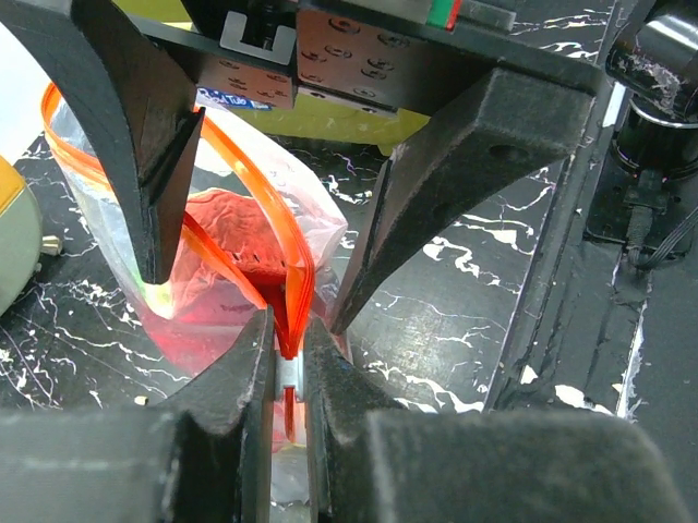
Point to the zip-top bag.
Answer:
[308,223]

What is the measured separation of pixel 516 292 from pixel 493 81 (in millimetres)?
320

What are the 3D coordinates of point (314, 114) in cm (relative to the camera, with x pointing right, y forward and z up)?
(-3.4, 45.6, 14.2)

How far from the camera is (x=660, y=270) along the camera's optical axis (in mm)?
376

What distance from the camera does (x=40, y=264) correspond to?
0.519 metres

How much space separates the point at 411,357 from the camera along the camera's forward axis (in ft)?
1.240

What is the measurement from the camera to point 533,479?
0.105 feet

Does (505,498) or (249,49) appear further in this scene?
(249,49)

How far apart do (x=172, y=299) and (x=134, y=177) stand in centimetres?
7.4

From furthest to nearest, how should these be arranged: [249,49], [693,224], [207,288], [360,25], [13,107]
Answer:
[13,107] > [693,224] > [207,288] > [249,49] > [360,25]

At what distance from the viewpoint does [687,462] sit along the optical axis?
0.310 metres

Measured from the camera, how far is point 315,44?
10.6cm

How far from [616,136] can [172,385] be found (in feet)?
1.449

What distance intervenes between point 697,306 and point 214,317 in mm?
344

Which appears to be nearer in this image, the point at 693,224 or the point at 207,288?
the point at 207,288

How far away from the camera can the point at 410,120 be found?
44.9 centimetres

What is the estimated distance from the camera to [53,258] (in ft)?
1.703

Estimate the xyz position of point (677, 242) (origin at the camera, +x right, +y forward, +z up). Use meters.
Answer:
(0.243, 0.376, 0.014)
